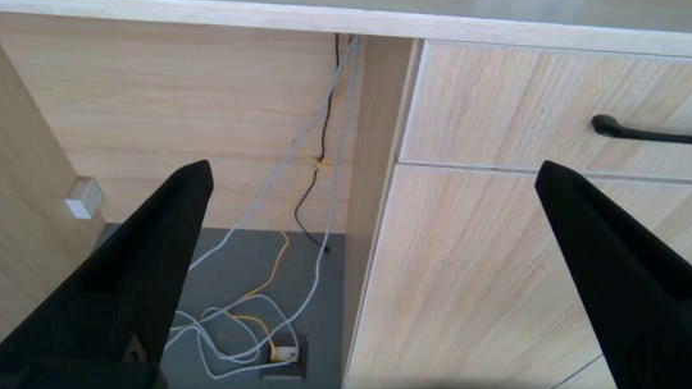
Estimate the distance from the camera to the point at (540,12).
Around 28.6 centimetres
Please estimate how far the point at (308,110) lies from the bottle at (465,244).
I don't see the bottle anywhere in the frame.
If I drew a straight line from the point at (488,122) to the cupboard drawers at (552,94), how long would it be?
Around 5.6 centimetres
